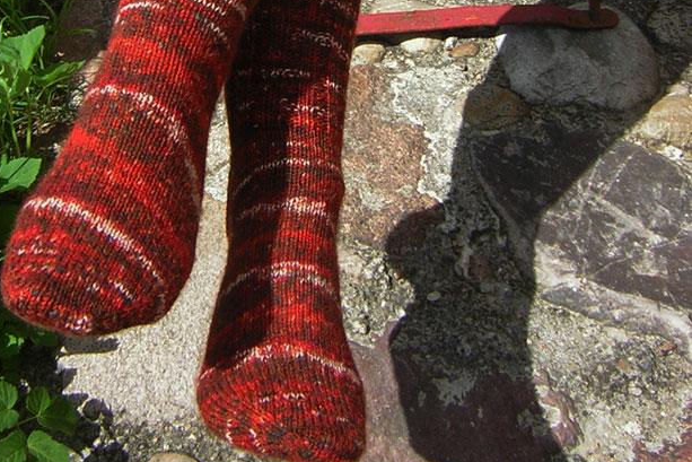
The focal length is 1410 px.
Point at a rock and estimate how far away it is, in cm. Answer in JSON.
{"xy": [445, 446], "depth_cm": 99.9}
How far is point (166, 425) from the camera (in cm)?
101.7
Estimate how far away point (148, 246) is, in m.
0.840
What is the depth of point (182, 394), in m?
1.036
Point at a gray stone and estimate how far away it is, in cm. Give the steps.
Position in the image: (581, 66)
Endpoints: (500, 60), (657, 70)
Size in the image = sqrt((657 - 500)**2 + (70 - 60)**2) = 157 px
Actual size ~ 14.0 cm
Depth = focal length * actual size / size in the image = 1410 * 14.0 / 157 = 125.7 cm
